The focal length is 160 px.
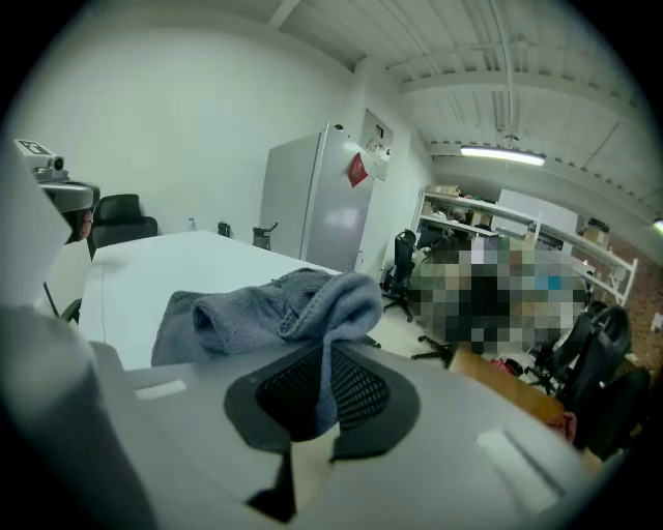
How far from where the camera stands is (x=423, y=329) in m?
1.708

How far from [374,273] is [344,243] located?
118.7 cm

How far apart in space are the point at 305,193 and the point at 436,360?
1831mm

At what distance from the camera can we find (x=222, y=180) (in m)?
0.859

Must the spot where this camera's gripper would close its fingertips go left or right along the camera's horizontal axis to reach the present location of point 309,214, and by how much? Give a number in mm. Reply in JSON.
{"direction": "left", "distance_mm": 90}

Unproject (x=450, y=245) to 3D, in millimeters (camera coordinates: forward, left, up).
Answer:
(1590, -1423, 206)

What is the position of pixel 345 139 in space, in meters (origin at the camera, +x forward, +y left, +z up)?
(0.652, -0.075, 0.612)

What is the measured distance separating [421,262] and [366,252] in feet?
2.438

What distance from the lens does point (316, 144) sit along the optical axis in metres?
0.623

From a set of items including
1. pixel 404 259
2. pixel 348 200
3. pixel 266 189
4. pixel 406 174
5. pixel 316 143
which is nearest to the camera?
pixel 316 143

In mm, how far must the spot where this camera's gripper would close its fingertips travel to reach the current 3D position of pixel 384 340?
1696

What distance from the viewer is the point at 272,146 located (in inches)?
38.16

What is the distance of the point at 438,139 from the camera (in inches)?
80.48

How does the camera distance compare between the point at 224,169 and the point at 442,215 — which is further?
the point at 442,215

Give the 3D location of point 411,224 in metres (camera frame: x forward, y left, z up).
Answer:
(2.678, -1.516, 0.728)

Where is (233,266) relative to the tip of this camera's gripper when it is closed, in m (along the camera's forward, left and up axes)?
(0.109, 0.140, 0.048)

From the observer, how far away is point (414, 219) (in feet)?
8.708

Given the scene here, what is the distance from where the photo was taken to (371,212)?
154.7 centimetres

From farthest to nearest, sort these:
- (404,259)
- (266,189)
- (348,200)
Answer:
1. (404,259)
2. (266,189)
3. (348,200)

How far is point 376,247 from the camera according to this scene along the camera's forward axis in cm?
183.2

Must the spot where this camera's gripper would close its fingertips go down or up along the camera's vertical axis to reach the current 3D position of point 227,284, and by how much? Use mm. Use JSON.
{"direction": "up", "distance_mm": 28}

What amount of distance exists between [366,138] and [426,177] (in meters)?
2.139

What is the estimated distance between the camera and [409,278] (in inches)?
71.68

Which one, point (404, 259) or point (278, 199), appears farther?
point (404, 259)

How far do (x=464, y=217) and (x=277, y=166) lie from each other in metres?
3.430

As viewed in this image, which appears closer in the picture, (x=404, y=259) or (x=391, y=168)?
(x=391, y=168)

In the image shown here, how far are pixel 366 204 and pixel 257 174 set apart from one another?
0.810m
